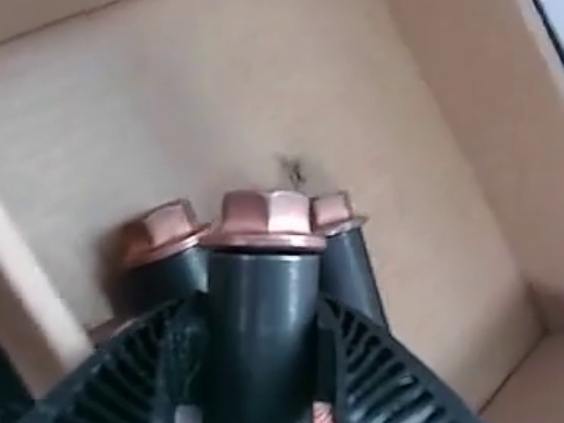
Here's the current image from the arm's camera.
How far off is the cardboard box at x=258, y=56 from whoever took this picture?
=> 21.1 centimeters
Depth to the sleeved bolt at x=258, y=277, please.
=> 12.1 centimeters
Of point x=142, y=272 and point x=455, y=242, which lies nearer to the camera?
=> point x=142, y=272
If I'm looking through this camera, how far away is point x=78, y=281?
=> 17.2 centimeters
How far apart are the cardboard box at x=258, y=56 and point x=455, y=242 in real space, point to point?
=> 9.6 centimeters
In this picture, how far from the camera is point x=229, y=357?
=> 12.2 centimeters
